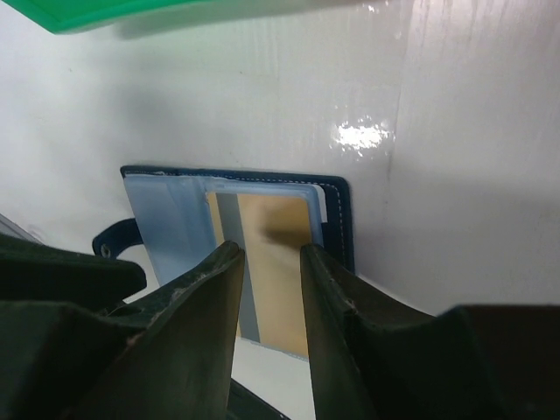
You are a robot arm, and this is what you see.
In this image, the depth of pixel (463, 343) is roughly 1.2 inches.
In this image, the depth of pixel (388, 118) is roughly 4.5 inches.
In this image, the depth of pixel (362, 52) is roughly 4.4 inches.
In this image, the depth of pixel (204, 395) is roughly 3.1 inches.
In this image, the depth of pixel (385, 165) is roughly 4.8 inches.
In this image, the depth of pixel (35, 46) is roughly 9.3 inches.
